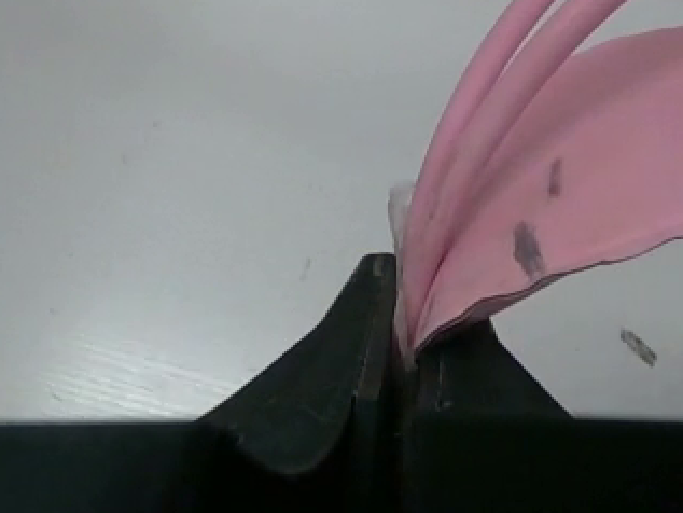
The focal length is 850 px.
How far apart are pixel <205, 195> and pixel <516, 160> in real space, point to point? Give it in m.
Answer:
0.528
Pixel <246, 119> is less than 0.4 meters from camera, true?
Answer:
no
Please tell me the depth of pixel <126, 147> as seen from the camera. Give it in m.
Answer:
0.633
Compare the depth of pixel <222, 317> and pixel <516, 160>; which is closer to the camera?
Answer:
pixel <516, 160>
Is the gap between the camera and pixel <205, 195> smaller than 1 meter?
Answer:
yes
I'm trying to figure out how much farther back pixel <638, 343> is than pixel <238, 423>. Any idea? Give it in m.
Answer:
0.501
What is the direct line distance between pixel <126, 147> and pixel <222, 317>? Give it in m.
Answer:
0.146
